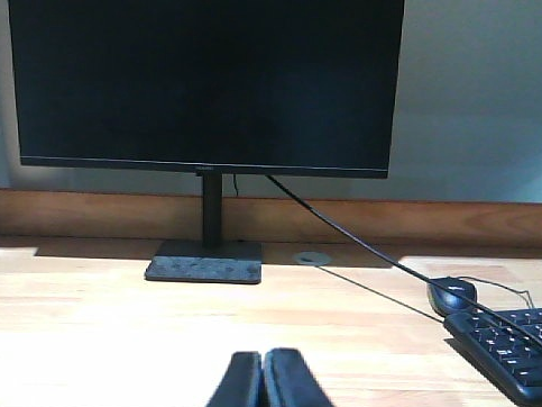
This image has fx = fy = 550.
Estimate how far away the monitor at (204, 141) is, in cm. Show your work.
Physical span ≈ 52.8 cm
Edge pixels: (18, 141), (391, 141)
Apparent span = 391 - 18 = 373 px
Distance = focal length * physical span / apparent span = 550 * 52.8 / 373 = 77.9 cm
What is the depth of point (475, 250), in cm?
100.1
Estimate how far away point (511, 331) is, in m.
0.630
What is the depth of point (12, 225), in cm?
98.0
